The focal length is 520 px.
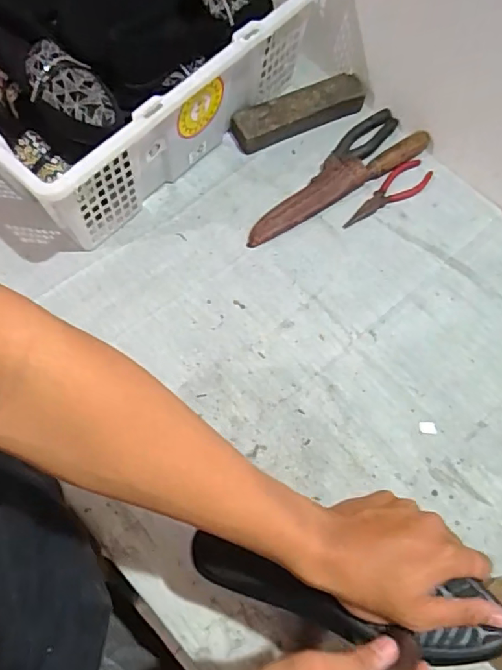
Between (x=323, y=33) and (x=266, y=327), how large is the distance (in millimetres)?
450

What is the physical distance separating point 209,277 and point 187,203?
125 mm

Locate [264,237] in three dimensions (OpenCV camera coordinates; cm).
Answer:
(1.8, -13.1, 71.3)

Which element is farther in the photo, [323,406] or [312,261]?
[312,261]

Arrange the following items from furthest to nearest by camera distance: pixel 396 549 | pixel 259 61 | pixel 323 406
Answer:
pixel 259 61, pixel 323 406, pixel 396 549

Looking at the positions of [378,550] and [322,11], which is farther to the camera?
[322,11]

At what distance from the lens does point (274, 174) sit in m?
0.754

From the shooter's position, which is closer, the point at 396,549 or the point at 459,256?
the point at 396,549

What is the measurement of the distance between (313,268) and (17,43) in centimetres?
49.0

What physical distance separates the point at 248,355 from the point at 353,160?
32.6 centimetres

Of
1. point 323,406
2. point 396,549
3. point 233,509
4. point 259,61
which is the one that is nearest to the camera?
point 233,509

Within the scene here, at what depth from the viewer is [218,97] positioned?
2.227ft

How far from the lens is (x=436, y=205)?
28.86 inches

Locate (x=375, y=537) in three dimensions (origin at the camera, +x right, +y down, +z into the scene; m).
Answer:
(0.089, 0.144, 0.364)

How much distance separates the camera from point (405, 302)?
674 millimetres

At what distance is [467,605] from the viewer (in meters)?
0.349

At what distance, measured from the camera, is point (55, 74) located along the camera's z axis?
1.991ft

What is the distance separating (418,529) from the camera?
0.367m

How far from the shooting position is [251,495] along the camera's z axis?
1.078 ft

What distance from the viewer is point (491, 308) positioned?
2.208 ft

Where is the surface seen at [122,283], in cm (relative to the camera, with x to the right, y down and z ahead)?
(-16.9, -6.7, 68.5)

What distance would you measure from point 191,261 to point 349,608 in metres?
0.468

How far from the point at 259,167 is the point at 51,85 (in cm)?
28.6
